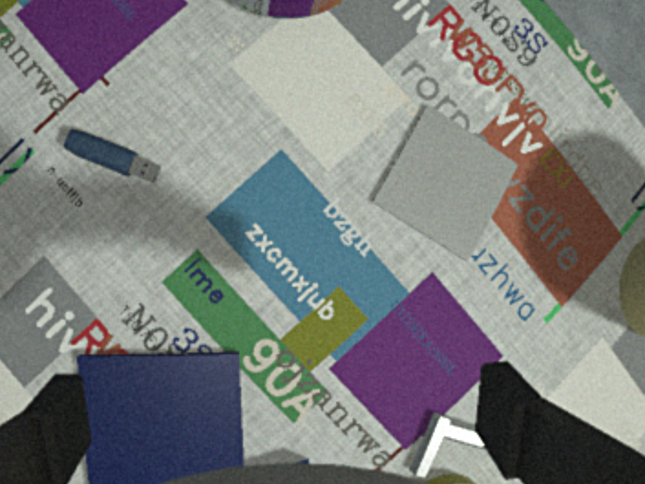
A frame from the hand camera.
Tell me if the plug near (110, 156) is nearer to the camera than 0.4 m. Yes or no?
Yes.
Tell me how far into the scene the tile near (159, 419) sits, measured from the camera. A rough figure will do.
0.25 m.
